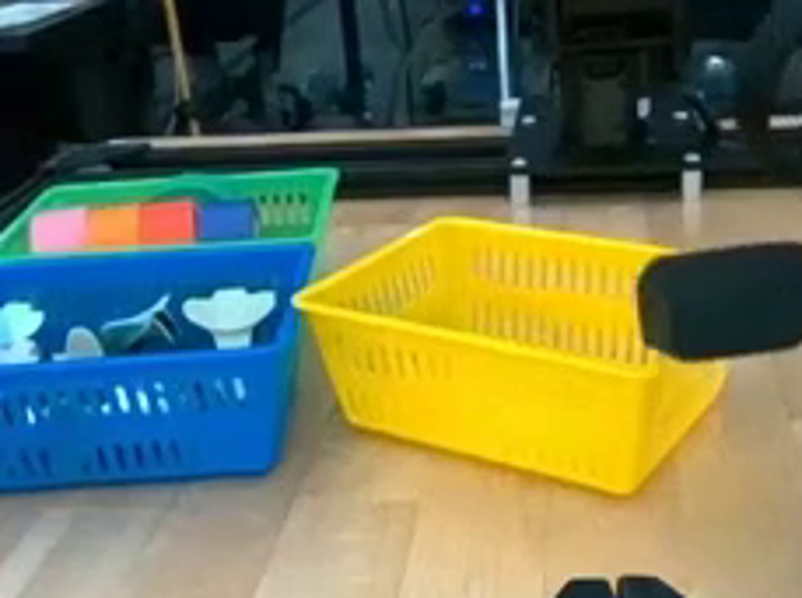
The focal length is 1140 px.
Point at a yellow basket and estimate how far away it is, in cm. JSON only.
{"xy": [495, 365], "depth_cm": 39.7}
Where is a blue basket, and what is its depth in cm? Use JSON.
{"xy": [166, 414], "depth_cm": 40.9}
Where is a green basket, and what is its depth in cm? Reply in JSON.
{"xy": [292, 194], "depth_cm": 58.7}
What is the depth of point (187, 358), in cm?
39.6
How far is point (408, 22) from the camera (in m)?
2.91
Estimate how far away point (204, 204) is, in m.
0.57
